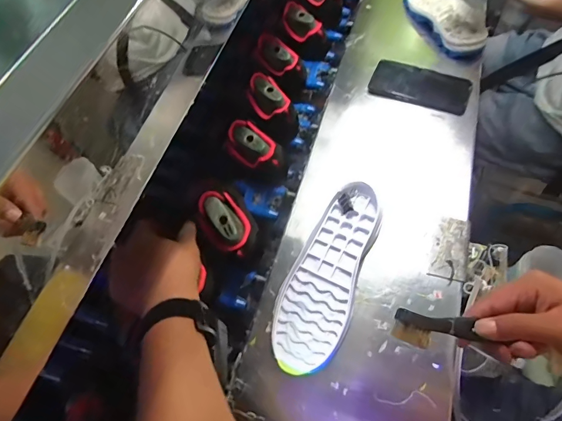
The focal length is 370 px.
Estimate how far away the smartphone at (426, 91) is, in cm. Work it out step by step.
Edge pixels: (372, 74), (469, 98)
Actual size parallel to the image plane: about 16.4 cm
Size in pixels = sqrt((469 - 372)^2 + (98 - 74)^2) = 100 px
Distance = focal length * actual size / size in pixels = 370 * 16.4 / 100 = 60.7 cm
